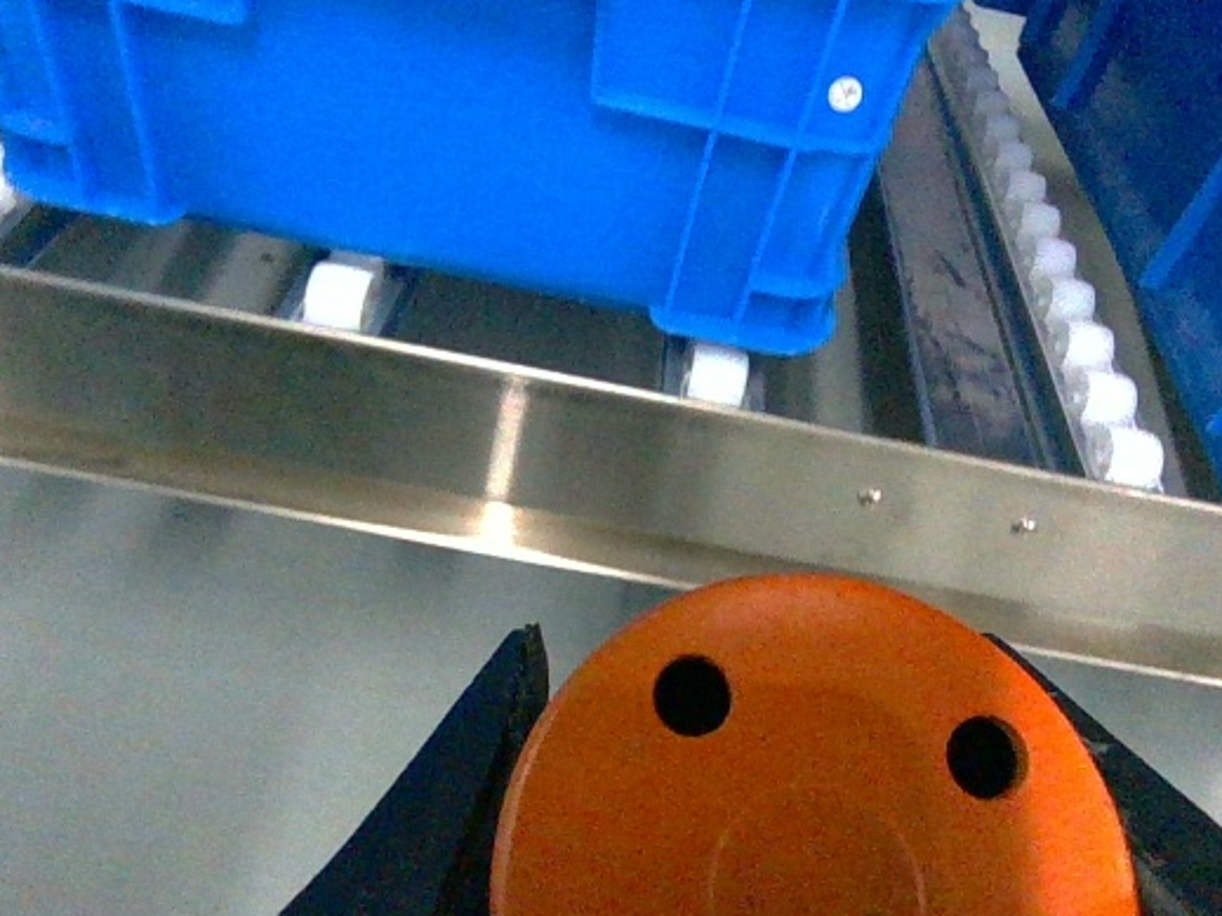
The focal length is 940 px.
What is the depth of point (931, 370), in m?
0.360
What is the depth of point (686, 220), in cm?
30.5
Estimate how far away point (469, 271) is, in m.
0.332
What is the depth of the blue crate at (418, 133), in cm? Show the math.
True span ≈ 28.8 cm
Edges: (3, 133), (888, 133)
Span in pixels = 888 − 3 = 885 px
Distance = focal length × true span ÷ span in pixels = 940 × 28.8 ÷ 885 = 30.6 cm
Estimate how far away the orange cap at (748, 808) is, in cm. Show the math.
True span ≈ 4.4 cm
Edges: (505, 808), (1114, 808)
Span in pixels = 1114 − 505 = 609 px
Distance = focal length × true span ÷ span in pixels = 940 × 4.4 ÷ 609 = 6.8 cm
